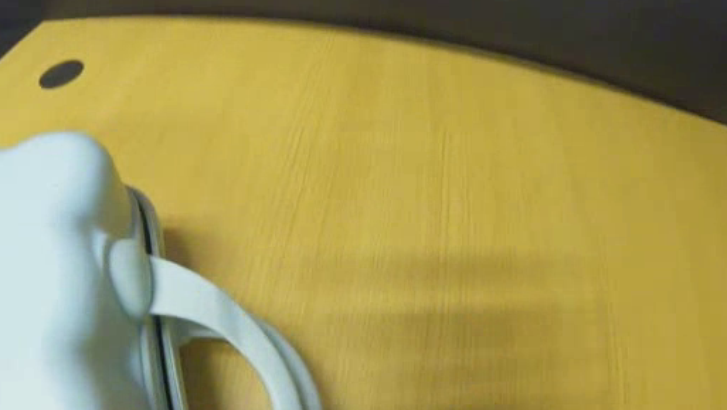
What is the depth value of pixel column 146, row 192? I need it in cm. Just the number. 31.3
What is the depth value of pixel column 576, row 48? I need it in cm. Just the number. 44.0
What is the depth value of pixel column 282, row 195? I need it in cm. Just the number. 32.1
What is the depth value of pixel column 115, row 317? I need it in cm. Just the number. 16.1
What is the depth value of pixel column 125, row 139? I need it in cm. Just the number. 34.5
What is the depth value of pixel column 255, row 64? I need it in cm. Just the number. 41.8
